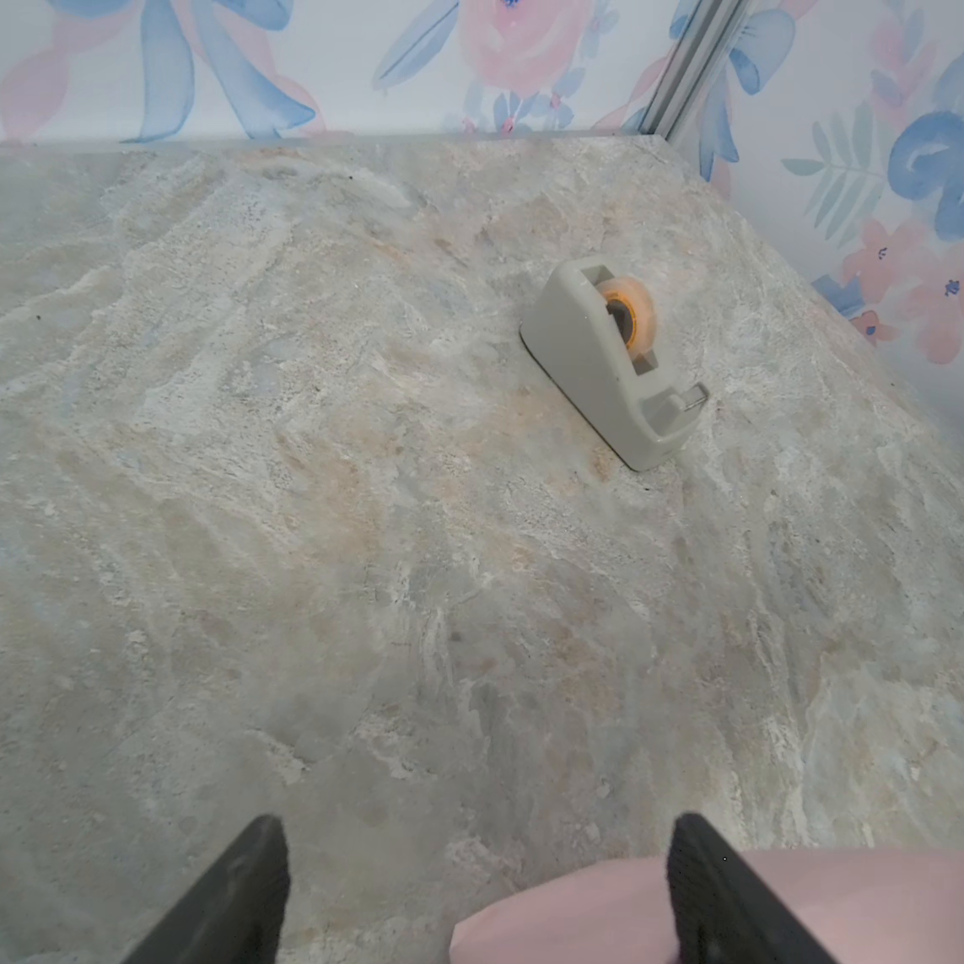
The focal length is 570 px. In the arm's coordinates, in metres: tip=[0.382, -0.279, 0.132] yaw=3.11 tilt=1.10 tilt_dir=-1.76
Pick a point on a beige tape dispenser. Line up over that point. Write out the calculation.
Beige tape dispenser: pixel (616, 359)
Spot straight below the gripper: (369, 894)
Error right in the picture ≈ 0.109 m
Error up in the picture ≈ 0.239 m
Picture right, in the arm's axes = (cos(yaw), sin(yaw)) = (cos(3.11), sin(3.11)) = (-1.000, 0.032)
Picture up, in the arm's axes = (-sin(yaw), cos(yaw)) = (-0.032, -1.000)
Move = error right · picture right + error up · picture up = 0.109 · (-1.000, 0.032) + 0.239 · (-0.032, -1.000) = (-0.117, -0.236) m
Target = tip + move = (0.382, -0.279) + (-0.117, -0.236) = (0.265, -0.515) m
Length of the move = √((-0.117)² + (-0.236)²) = 0.263 m
Already lined up (within 0.02 m)? 0.263 ≥ 0.02, so no
